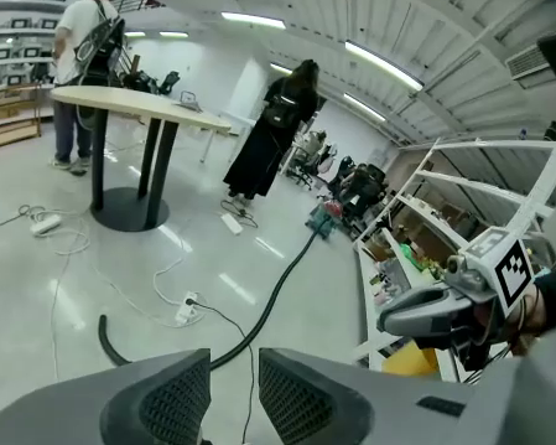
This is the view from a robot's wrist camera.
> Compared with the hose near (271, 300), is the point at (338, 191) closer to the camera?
no
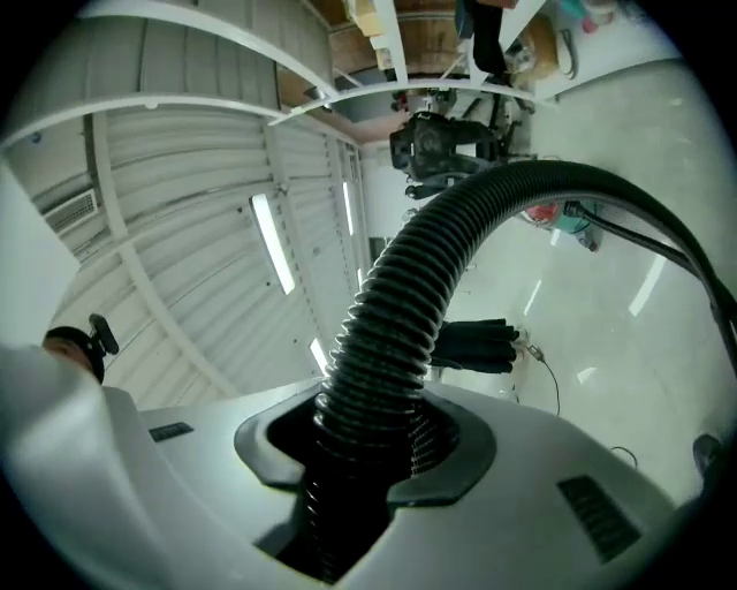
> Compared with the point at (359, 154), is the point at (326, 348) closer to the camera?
yes
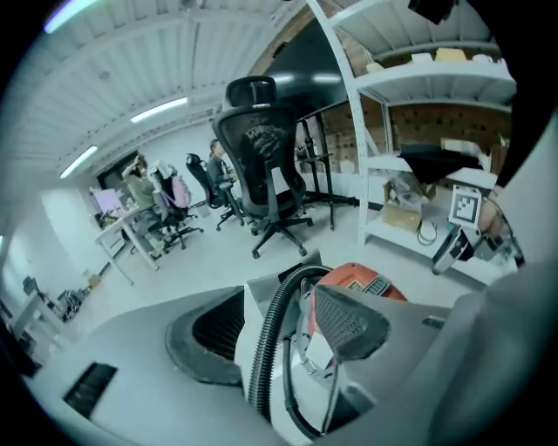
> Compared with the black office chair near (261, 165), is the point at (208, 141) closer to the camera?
no
